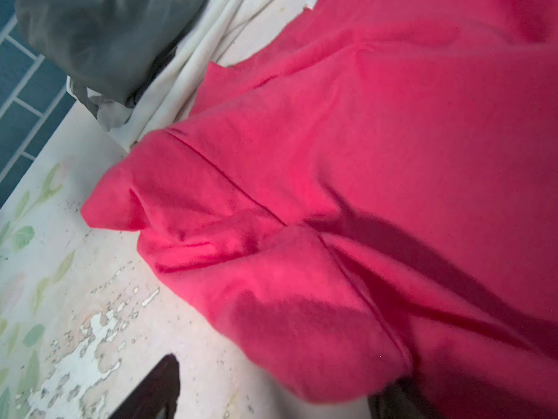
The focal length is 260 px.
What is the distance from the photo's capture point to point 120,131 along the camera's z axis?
221 mm

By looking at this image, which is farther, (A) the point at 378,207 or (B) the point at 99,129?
(B) the point at 99,129

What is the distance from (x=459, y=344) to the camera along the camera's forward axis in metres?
0.082

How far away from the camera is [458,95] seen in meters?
0.109

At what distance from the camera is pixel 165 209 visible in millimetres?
134

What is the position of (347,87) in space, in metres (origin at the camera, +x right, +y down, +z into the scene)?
(0.034, -0.056, 0.132)

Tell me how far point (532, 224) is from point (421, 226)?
3.3 centimetres

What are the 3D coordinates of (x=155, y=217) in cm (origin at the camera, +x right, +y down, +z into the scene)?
(-6.6, 0.5, 13.4)

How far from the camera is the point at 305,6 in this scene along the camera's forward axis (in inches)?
7.90

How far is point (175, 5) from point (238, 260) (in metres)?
0.234

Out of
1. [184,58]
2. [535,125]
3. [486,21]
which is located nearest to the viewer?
[535,125]

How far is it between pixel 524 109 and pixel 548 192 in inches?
1.15

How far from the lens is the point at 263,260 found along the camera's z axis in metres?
0.117

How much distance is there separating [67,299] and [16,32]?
0.379m

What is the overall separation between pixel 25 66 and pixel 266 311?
1.638 ft

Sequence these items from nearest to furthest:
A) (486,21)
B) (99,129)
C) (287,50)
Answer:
(486,21)
(287,50)
(99,129)

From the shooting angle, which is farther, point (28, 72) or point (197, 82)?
point (28, 72)

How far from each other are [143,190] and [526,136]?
0.166 metres

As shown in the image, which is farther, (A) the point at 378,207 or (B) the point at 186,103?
(B) the point at 186,103

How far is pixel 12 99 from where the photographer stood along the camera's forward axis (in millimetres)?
363

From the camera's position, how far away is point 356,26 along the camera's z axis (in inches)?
5.83

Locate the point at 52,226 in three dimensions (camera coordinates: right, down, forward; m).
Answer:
(-0.236, 0.017, 0.257)

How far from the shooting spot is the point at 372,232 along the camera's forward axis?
114mm
